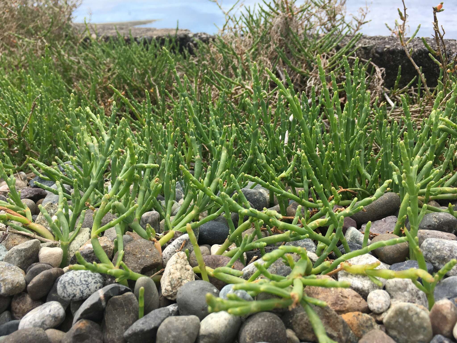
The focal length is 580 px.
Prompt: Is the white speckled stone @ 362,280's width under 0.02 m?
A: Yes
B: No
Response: B

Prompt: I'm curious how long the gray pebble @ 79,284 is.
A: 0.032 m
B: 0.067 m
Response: A

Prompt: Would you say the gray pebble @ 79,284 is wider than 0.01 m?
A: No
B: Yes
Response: B

